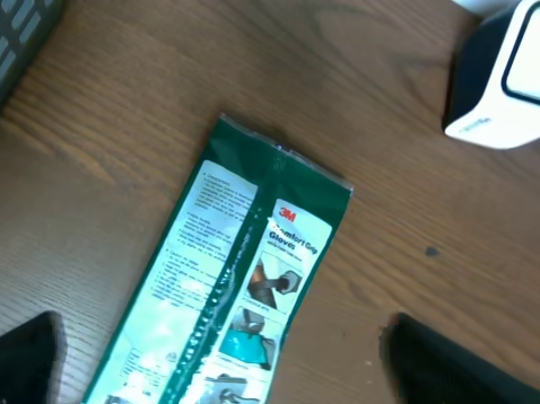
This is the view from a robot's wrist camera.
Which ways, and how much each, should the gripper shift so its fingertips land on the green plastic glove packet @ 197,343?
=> left by 18 millimetres / down by 150 millimetres / forward by 136 millimetres
